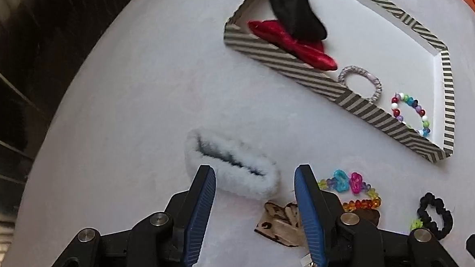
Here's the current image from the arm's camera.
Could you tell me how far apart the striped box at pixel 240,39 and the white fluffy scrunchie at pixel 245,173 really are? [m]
0.146

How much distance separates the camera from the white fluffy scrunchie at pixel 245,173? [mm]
185

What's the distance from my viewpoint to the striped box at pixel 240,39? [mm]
263

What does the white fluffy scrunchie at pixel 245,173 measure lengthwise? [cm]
7.7

